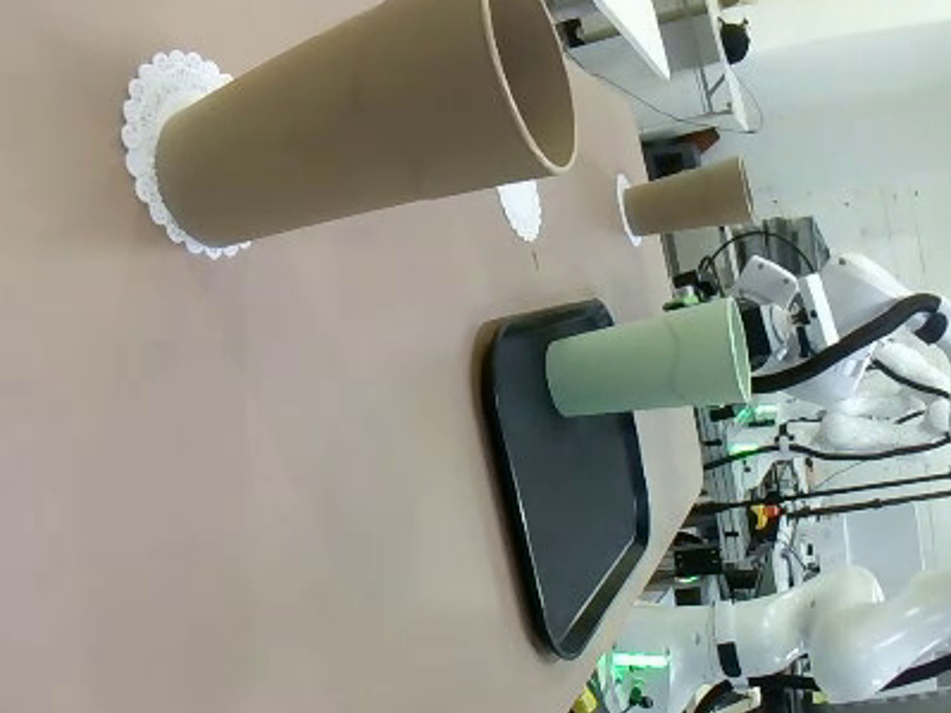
Who is nearer to the camera, the mint cup at column 680, row 358 or the tan cup at column 437, row 96? Use a full sentence.
Between the mint cup at column 680, row 358 and the tan cup at column 437, row 96, the one that comes first in depth is the tan cup.
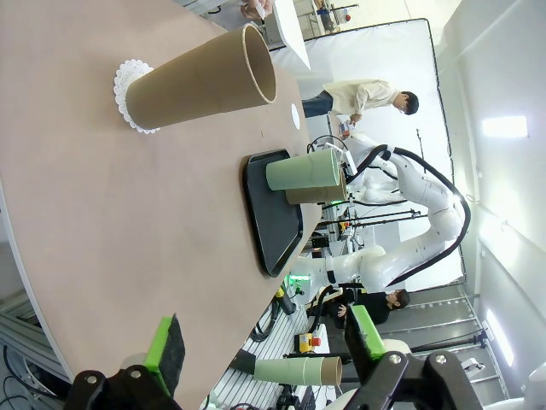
Who is nearer to the camera, the tan cup at column 226, row 76 or the black tray? Use a full sentence.
Between the tan cup at column 226, row 76 and the black tray, the one that comes first in depth is the tan cup.
